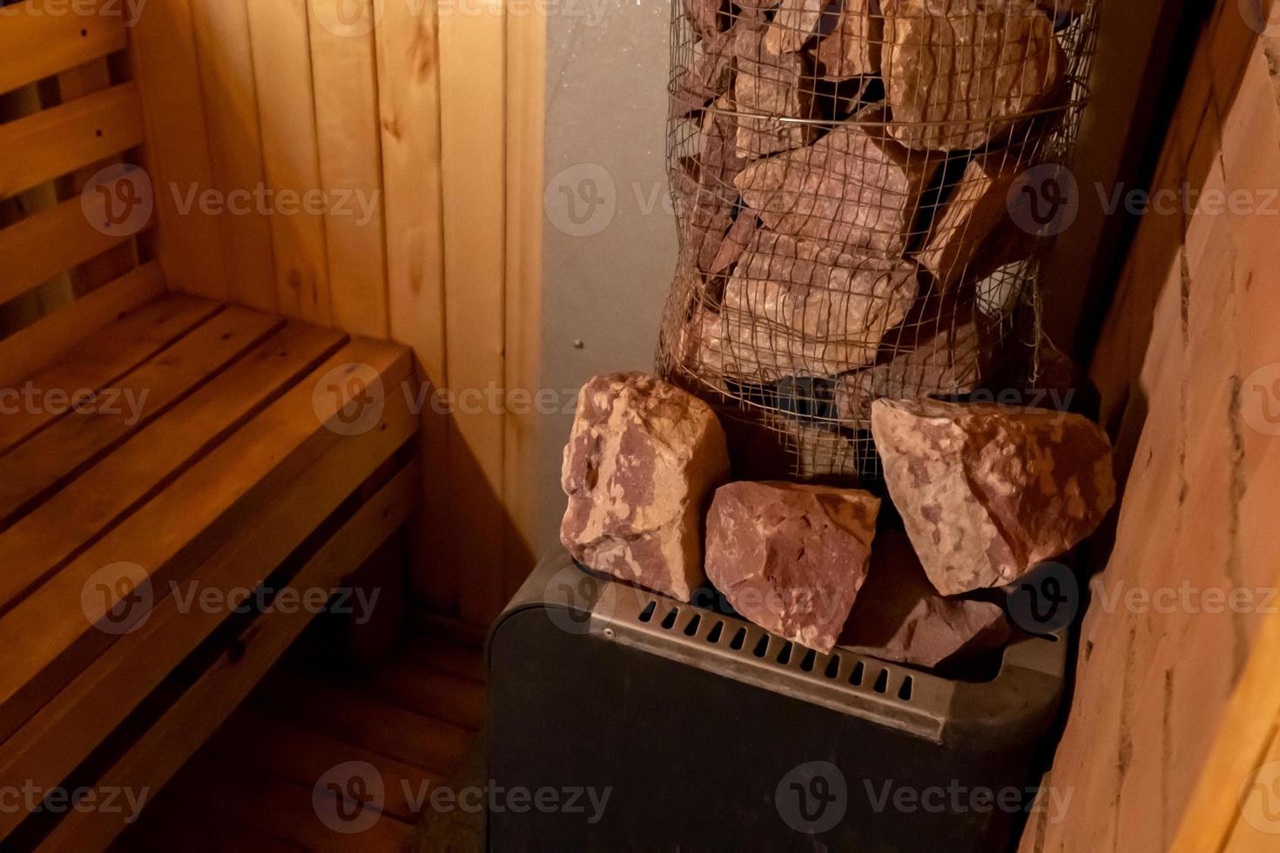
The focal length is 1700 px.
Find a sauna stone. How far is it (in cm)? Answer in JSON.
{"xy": [990, 486], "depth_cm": 117.6}
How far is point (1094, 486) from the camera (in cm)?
119.3
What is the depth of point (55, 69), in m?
1.619
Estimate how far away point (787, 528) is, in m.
1.201
